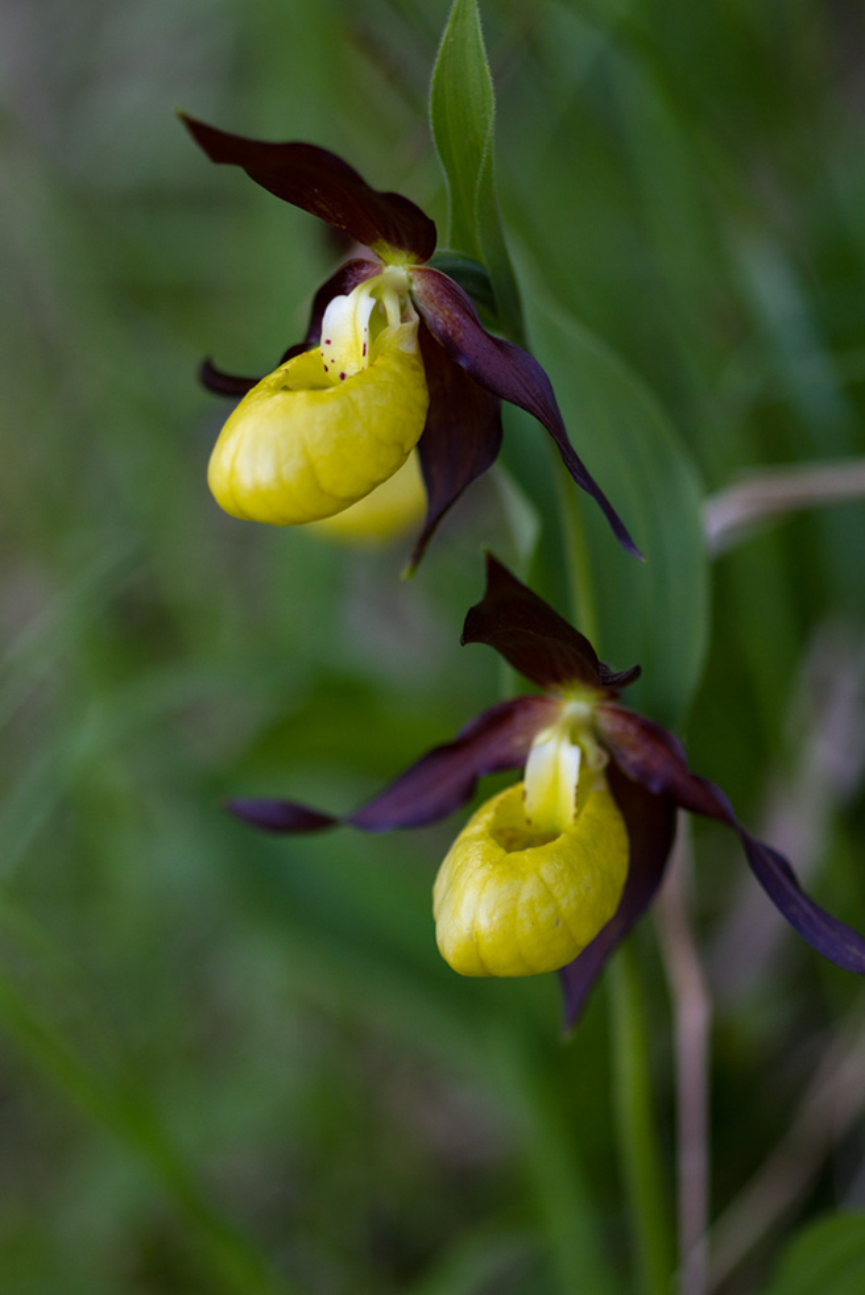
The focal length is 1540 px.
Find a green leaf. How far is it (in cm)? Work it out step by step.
Location: (644, 503)
Endpoints: (521, 266), (679, 721)
Apparent size = √((679 - 521)² + (721 - 266)²) = 482 px
Actual size ≈ 7.2 cm
Distance from the camera = focal length × actual size / apparent size = 1540 × 7.2 / 482 = 23.0 cm
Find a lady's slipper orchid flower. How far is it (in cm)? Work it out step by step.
Location: (369, 366)
Endpoints: (282, 145), (433, 528)
Apparent size = √((433 - 282)² + (528 - 145)²) = 412 px
Actual size ≈ 5.2 cm
Distance from the camera = focal length × actual size / apparent size = 1540 × 5.2 / 412 = 19.4 cm
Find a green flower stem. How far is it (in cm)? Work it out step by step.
Location: (576, 556)
Endpoints: (555, 451), (600, 651)
Apparent size = √((600 - 555)² + (651 - 451)²) = 205 px
Actual size ≈ 2.9 cm
Distance from the camera = focal length × actual size / apparent size = 1540 × 2.9 / 205 = 21.8 cm
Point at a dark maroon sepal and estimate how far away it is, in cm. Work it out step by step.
Location: (425, 776)
Endpoints: (253, 826), (557, 708)
Apparent size = √((557 - 253)² + (826 - 708)²) = 326 px
Actual size ≈ 4.9 cm
Distance from the camera = focal length × actual size / apparent size = 1540 × 4.9 / 326 = 23.1 cm
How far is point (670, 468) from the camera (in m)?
0.232
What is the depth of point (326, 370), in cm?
20.4
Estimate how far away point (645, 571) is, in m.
0.229
